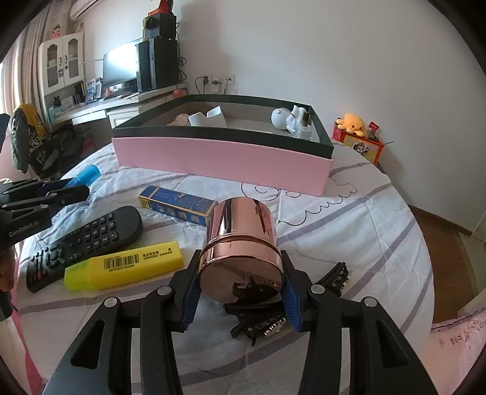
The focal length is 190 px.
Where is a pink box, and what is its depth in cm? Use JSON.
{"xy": [225, 161], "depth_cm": 19.3}
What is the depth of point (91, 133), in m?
1.619
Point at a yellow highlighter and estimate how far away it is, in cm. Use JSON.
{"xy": [124, 266], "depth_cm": 10.8}
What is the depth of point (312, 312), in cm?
6.3
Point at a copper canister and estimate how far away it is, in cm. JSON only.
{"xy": [243, 243], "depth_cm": 8.7}
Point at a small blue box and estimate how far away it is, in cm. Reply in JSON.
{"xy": [178, 205], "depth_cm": 15.7}
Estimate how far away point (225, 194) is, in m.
0.188
